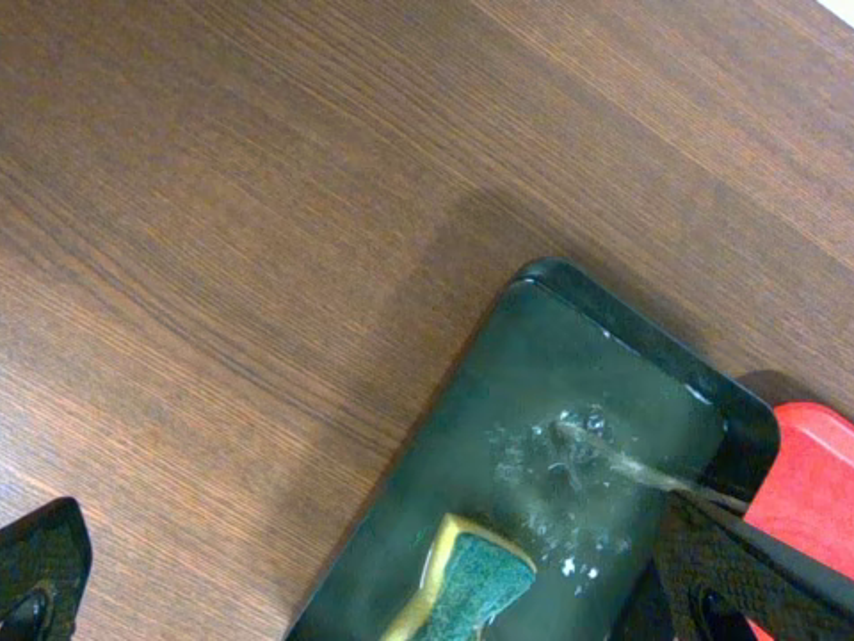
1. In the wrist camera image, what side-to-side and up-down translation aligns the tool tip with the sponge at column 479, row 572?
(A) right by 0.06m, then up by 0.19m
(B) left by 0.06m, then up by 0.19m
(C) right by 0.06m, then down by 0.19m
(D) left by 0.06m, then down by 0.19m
C
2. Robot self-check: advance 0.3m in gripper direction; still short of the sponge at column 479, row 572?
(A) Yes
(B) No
B
